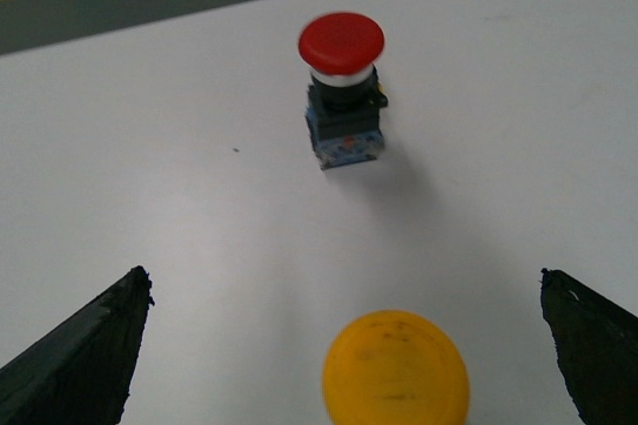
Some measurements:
[request] In a nearest-first ordering of the yellow button at 396,377 and the red button at 341,42 by distance from the camera, would placing the red button at 341,42 second be wrong or correct?
a: wrong b: correct
[reply] b
[request] Trimming the image from the bottom edge upward, which of the red button at 341,42 or the yellow button at 396,377 stays visible longer?
a: the red button b: the yellow button
[reply] a
